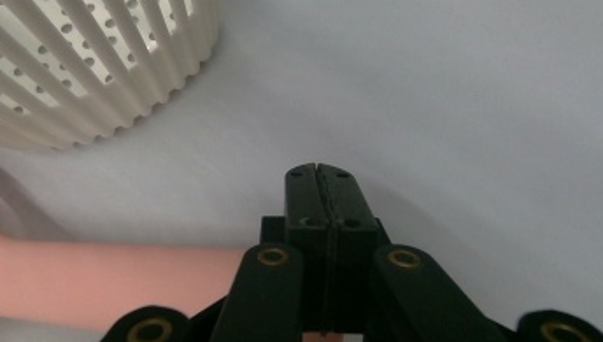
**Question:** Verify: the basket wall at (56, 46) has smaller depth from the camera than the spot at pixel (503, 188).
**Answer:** Yes

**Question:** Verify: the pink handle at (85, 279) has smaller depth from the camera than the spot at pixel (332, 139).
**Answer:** Yes

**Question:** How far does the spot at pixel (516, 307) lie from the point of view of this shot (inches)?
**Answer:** Around 5 in

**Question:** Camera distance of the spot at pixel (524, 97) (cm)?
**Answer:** Around 15 cm

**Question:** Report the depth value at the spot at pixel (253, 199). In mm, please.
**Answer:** Around 131 mm

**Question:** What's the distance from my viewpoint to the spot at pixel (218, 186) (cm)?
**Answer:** Around 13 cm

